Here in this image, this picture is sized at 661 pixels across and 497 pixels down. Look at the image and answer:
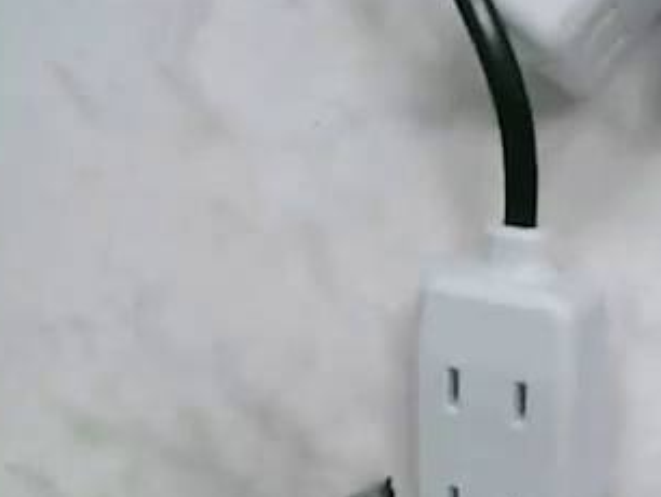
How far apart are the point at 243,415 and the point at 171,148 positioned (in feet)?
0.197

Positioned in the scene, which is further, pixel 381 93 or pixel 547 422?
pixel 381 93

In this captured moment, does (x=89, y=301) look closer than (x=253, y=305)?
No

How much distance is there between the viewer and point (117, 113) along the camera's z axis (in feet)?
0.750

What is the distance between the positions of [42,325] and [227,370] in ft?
0.179

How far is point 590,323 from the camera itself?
15.9 cm

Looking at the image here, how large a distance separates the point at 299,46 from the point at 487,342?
3.04 inches

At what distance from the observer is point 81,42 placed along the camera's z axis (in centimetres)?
23.5

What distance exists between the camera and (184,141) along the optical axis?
21.9 centimetres

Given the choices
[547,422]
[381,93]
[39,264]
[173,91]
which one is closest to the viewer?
[547,422]

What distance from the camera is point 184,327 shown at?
0.218m

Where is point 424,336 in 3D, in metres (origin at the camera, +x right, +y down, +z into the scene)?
(0.016, 0.015, 0.168)

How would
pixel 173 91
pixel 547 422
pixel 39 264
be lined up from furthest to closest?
pixel 39 264 → pixel 173 91 → pixel 547 422

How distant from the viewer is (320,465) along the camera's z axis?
19.9 cm

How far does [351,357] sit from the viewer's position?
0.196m

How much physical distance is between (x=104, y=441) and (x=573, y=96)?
13.2 cm

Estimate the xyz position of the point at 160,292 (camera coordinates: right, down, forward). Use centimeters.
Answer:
(-3.7, 1.0, 22.2)

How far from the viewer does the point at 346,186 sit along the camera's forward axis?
19.7 cm

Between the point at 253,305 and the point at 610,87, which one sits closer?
the point at 610,87

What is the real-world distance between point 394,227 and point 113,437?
0.087 m

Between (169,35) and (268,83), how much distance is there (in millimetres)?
28

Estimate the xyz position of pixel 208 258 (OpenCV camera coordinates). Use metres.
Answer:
(-0.026, 0.002, 0.215)

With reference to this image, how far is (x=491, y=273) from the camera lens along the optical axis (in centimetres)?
16.3
